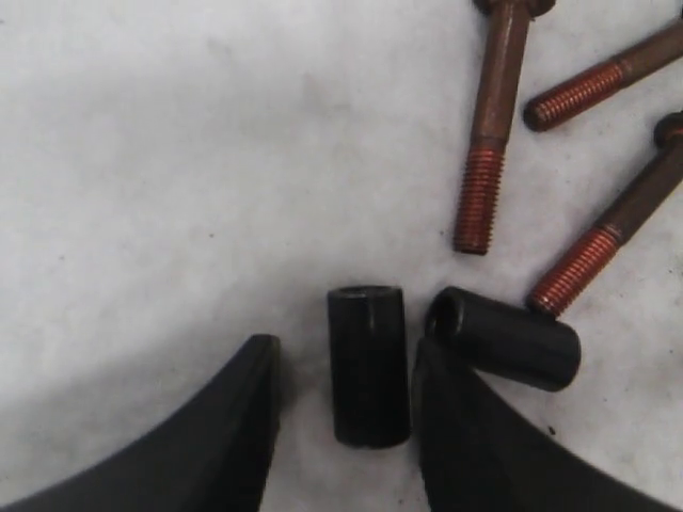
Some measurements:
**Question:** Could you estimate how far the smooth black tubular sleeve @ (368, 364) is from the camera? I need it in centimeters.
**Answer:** 11.4 centimeters

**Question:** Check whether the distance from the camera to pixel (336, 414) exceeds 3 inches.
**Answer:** yep

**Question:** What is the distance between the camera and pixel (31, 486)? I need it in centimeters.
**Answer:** 11.1 centimeters

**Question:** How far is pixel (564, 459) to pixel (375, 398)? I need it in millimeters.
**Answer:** 48 millimeters

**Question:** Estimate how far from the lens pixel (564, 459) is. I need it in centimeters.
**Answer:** 7.3 centimeters

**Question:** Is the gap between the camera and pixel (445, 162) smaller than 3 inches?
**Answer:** nope

